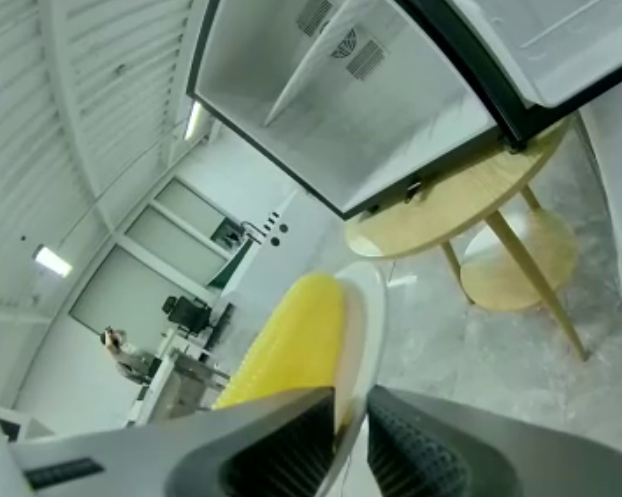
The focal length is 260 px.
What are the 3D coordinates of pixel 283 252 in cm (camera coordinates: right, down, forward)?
(-30.1, 3.7, 294.3)

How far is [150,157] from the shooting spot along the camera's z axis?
438.6 centimetres

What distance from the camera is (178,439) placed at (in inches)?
2.44

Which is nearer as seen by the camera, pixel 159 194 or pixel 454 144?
pixel 454 144

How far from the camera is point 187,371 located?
1.870 meters

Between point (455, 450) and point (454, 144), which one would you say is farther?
point (454, 144)

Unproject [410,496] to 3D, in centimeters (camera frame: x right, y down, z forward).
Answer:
(3.1, 8.7, 6.6)

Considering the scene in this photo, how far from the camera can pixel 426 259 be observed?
1.412 metres

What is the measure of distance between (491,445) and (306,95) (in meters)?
0.733

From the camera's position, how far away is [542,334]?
65.5 cm

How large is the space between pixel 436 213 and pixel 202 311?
5087 mm

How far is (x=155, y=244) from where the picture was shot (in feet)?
16.082

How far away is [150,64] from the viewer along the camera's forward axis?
2.668 meters

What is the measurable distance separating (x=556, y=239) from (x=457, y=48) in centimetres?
64.3

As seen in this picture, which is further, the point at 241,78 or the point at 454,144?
the point at 241,78

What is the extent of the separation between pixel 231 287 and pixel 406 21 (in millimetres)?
2816

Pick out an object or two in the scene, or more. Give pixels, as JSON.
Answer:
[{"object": "corn", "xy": [278, 339]}]

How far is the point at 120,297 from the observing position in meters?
4.396
